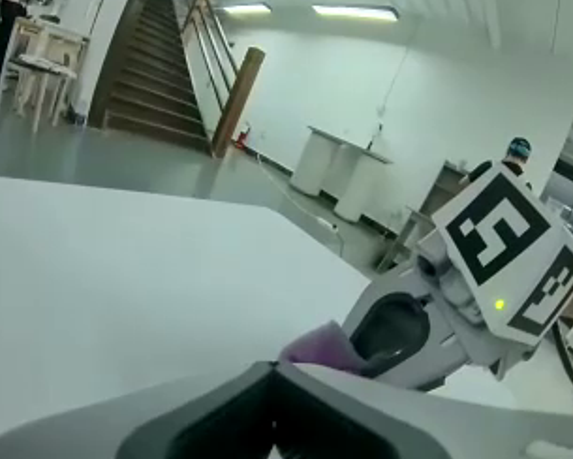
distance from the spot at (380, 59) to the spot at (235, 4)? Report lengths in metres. 2.833 metres
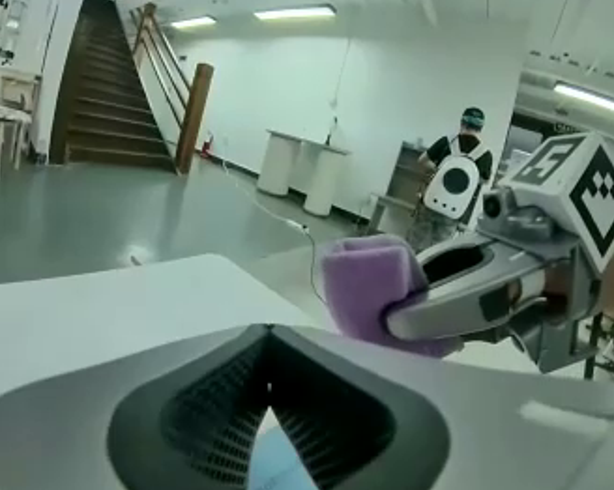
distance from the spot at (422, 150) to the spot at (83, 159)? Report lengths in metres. 3.361 metres
